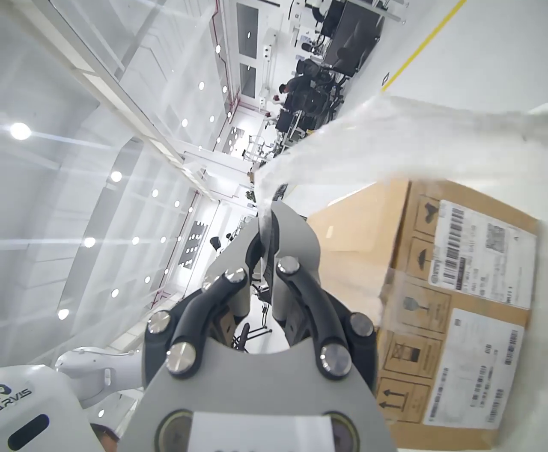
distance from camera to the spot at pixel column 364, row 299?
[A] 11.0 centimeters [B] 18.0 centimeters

B

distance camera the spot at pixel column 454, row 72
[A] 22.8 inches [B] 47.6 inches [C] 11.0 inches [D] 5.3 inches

B

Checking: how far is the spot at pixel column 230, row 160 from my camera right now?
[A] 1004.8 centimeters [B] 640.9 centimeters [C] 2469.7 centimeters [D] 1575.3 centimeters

B

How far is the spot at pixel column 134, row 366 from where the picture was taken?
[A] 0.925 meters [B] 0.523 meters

B

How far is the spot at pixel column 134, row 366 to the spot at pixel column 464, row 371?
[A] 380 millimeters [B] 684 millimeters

B

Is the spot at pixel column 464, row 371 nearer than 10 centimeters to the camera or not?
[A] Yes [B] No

B

